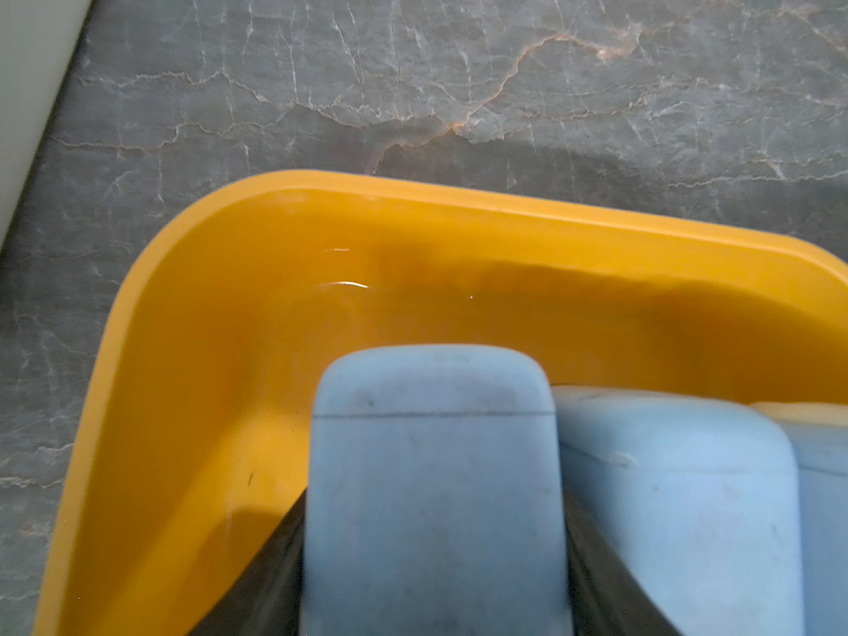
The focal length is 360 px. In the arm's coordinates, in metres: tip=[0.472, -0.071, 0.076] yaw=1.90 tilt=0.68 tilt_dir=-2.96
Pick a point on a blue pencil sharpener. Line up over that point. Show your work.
Blue pencil sharpener: at (433, 396)
Going straight down, the gripper lands at: (431, 509)
Gap right in the picture ~ -0.003 m
Gap up in the picture ~ 0.028 m
Picture right, in the arm's axes = (cos(yaw), sin(yaw)) = (cos(1.90), sin(1.90)) = (-0.323, 0.946)
Picture up, in the arm's axes = (-sin(yaw), cos(yaw)) = (-0.946, -0.323)
Move = gap right * picture right + gap up * picture up = -0.003 * (-0.323, 0.946) + 0.028 * (-0.946, -0.323) = (-0.026, -0.012) m
Target = tip + move = (0.472, -0.071) + (-0.026, -0.012) = (0.446, -0.083) m
Distance to move = sqrt((-0.026)**2 + (-0.012)**2) = 0.029 m
Lined up already (within 0.02 m)? 0.029 >= 0.02, so no
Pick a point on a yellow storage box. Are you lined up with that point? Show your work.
Yellow storage box: at (304, 184)
Going straight down, the gripper lands at: (431, 509)
Gap right in the picture ~ -0.037 m
Gap up in the picture ~ 0.086 m
Picture right, in the arm's axes = (cos(yaw), sin(yaw)) = (cos(1.90), sin(1.90)) = (-0.323, 0.946)
Picture up, in the arm's axes = (-sin(yaw), cos(yaw)) = (-0.946, -0.323)
Move = gap right * picture right + gap up * picture up = -0.037 * (-0.323, 0.946) + 0.086 * (-0.946, -0.323) = (-0.069, -0.063) m
Target = tip + move = (0.472, -0.071) + (-0.069, -0.063) = (0.403, -0.134) m
Distance to move = sqrt((-0.069)**2 + (-0.063)**2) = 0.093 m
Lined up (within 0.02 m)? 0.093 >= 0.02, so no
